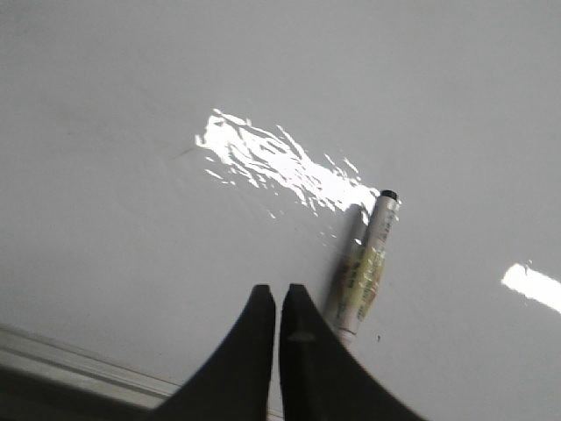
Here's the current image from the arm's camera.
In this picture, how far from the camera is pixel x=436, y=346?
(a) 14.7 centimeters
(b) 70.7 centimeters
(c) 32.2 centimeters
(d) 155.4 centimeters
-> (c) 32.2 centimeters
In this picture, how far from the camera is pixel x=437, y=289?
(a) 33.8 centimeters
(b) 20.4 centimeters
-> (a) 33.8 centimeters
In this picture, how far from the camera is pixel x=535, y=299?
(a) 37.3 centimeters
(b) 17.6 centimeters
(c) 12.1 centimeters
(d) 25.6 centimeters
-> (a) 37.3 centimeters
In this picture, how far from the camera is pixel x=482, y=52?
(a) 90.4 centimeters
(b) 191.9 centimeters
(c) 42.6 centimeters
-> (c) 42.6 centimeters
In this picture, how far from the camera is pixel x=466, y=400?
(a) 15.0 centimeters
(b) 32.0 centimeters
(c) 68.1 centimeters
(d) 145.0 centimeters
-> (b) 32.0 centimeters
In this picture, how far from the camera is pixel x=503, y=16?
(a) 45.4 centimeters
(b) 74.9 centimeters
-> (a) 45.4 centimeters
